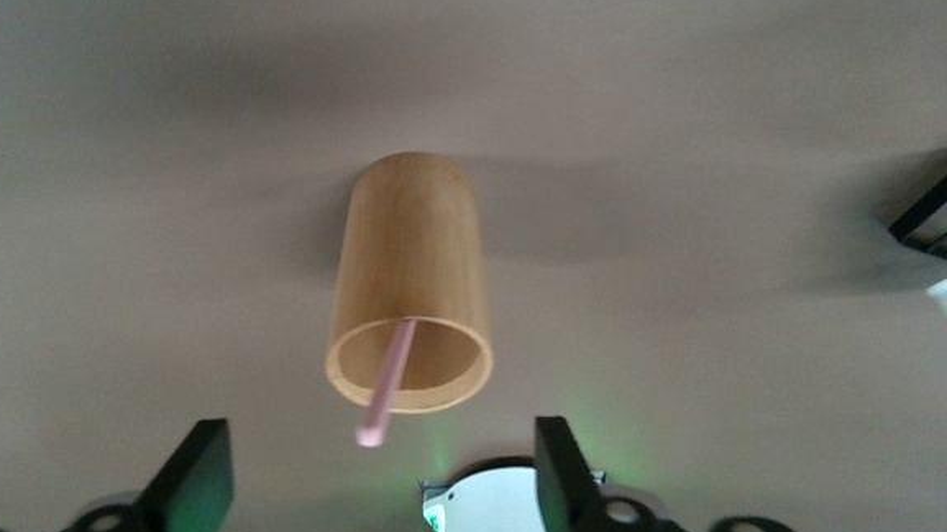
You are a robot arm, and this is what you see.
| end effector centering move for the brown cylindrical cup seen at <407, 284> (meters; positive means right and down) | [+0.004, -0.005] |
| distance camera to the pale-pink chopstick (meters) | 0.248 |
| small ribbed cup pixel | No small ribbed cup visible |
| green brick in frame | NO |
